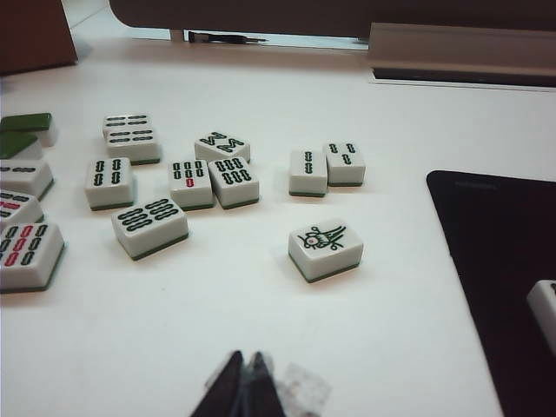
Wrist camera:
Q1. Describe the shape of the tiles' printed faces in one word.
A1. Rectangular

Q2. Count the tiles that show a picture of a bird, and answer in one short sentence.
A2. There is one tile with a bird on it.

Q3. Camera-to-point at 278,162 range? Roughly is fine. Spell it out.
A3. Three hundred eighty-seven millimetres

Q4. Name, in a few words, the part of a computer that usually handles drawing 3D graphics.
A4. The graphics processor (GPU)

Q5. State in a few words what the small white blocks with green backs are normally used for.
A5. Playing mahjong

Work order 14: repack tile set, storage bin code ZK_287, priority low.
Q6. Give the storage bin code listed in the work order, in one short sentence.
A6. The storage bin code is ZK_287.

